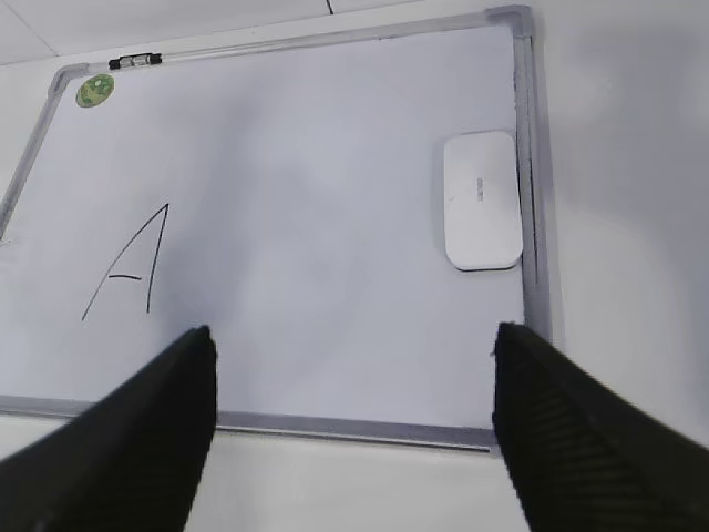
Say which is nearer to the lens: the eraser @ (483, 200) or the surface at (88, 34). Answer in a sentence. Out of the eraser @ (483, 200) and the surface at (88, 34), closest to the camera is the eraser @ (483, 200).
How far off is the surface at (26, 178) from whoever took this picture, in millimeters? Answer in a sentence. The surface at (26, 178) lies at roughly 660 mm from the camera.
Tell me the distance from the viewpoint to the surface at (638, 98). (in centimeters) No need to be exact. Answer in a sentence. In camera coordinates, the surface at (638, 98) has a depth of 50 cm.
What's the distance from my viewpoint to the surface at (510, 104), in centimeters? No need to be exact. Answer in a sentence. Relative to the camera, the surface at (510, 104) sits at a depth of 53 cm.
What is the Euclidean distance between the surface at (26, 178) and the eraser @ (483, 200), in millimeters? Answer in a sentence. From the surface at (26, 178) to the eraser @ (483, 200) it is 546 mm.
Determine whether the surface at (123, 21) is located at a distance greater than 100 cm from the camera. No.
